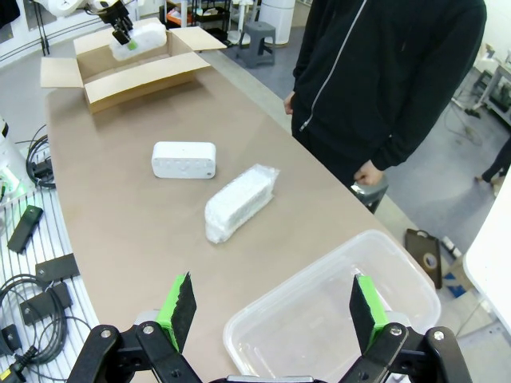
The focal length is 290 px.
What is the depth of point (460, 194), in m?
2.085
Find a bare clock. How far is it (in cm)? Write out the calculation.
Position in the image: (184, 159)
Edges: (152, 159), (215, 161)
Apparent size = √((215 − 152)² + (161 − 159)²) = 63 px
Physical size ≈ 13.2 cm
Depth = focal length × physical size / apparent size = 290 × 13.2 / 63 = 60.8 cm
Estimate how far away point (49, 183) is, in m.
0.728
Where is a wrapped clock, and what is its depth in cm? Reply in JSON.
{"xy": [238, 201], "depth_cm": 51.4}
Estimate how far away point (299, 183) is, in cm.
66.3
